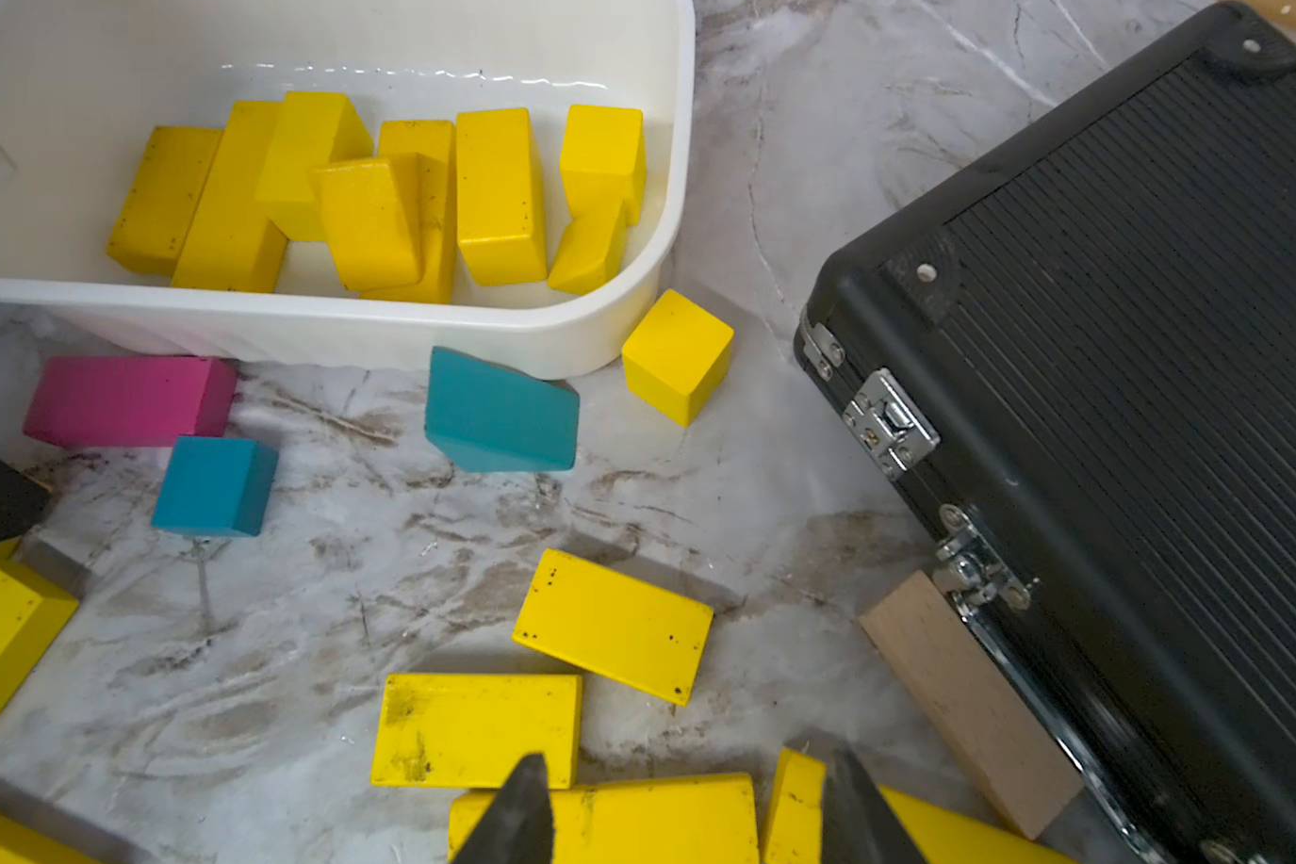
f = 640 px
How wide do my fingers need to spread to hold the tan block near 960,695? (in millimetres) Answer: About 27 millimetres across.
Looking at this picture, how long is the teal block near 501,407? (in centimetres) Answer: Roughly 5.6 centimetres at its longest.
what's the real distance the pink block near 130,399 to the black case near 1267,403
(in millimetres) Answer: I get 370 millimetres.
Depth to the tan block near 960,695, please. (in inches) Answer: I'd say 7.9 inches.
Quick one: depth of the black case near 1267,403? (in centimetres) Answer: About 18.4 centimetres.
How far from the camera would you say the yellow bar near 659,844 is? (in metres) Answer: The yellow bar near 659,844 sits about 0.186 metres away.
